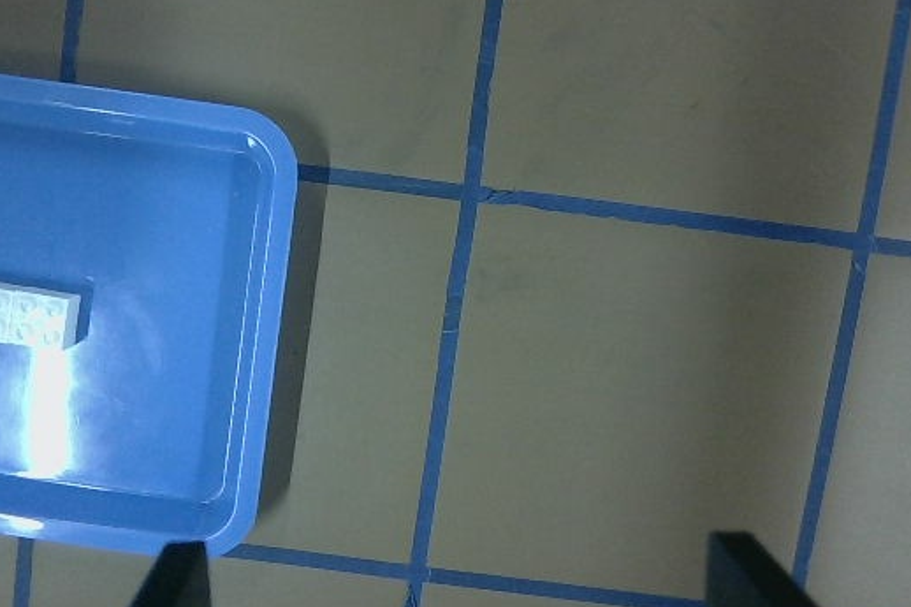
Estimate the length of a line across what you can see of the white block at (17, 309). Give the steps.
Physical span ≈ 3.3 cm
Opposite edges: (12, 343), (21, 287)
Span in the image = √((21 − 12)² + (343 − 287)²) = 57 px
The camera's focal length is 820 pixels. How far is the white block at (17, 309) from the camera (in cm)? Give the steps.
Depth = focal length × physical span / span in the image = 820 × 3.3 / 57 = 47.5 cm
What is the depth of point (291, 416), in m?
0.50
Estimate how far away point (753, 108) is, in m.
0.48
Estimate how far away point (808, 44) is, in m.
0.48
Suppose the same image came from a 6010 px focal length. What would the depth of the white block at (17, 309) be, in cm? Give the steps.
Depth = focal length × physical span / span in the image = 6010 × 3.3 / 57 = 347.9 cm
